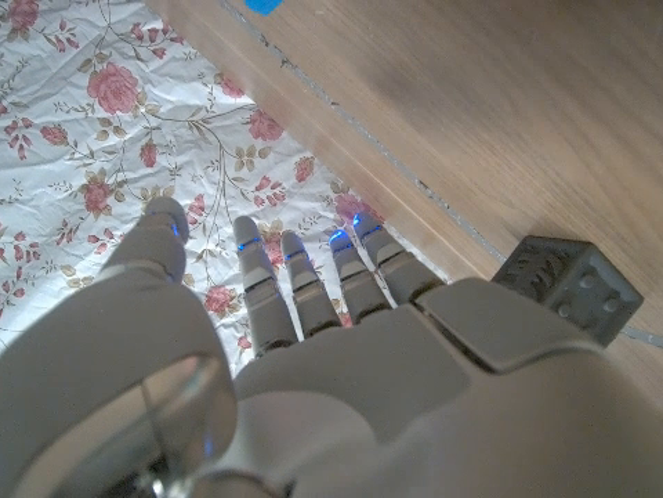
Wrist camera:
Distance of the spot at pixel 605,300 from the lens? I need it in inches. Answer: Roughly 8.0 in from the viewpoint.
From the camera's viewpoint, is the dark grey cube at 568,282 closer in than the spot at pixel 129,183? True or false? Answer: true
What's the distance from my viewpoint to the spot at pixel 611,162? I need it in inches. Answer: Looks like 5.5 in.
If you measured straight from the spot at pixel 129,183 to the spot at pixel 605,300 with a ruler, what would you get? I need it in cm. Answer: Best guess: 64.3 cm.
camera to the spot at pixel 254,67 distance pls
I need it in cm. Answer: 37.7 cm, roughly.
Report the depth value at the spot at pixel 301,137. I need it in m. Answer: I'd say 0.510 m.
